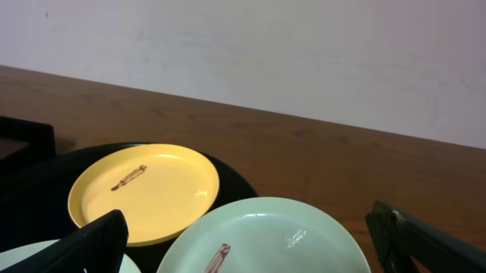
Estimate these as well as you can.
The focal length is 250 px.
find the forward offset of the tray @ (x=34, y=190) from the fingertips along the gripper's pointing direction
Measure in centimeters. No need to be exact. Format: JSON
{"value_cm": 18}
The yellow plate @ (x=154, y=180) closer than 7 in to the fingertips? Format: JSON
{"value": false}
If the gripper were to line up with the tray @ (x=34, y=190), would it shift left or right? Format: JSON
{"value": "left"}
